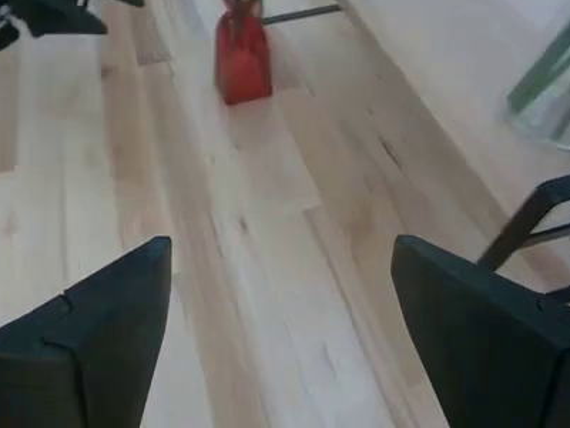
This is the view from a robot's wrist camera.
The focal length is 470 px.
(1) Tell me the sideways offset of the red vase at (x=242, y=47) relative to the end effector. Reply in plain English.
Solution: Estimate: 0.008 meters left.
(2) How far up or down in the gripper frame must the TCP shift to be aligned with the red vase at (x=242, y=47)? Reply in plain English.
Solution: Roughly 0.012 meters up.
